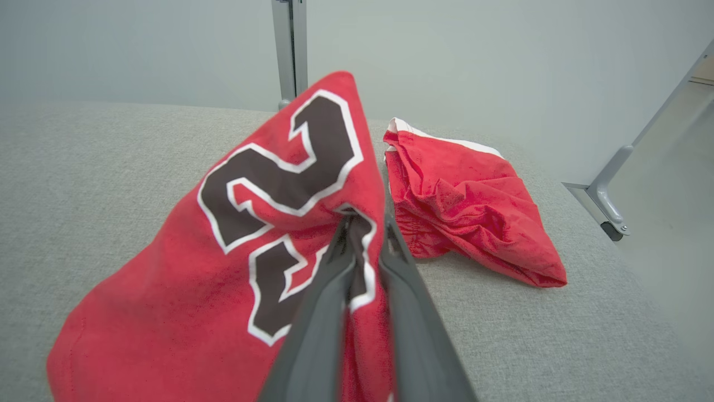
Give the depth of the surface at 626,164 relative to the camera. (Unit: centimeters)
82.4 centimeters
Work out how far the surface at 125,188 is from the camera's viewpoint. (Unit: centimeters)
26.7 centimeters
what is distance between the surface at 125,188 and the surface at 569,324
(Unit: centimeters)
42.0 centimeters
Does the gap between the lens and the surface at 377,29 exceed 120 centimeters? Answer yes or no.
no
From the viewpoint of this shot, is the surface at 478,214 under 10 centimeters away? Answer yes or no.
no
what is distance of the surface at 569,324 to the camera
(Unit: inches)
8.6 inches
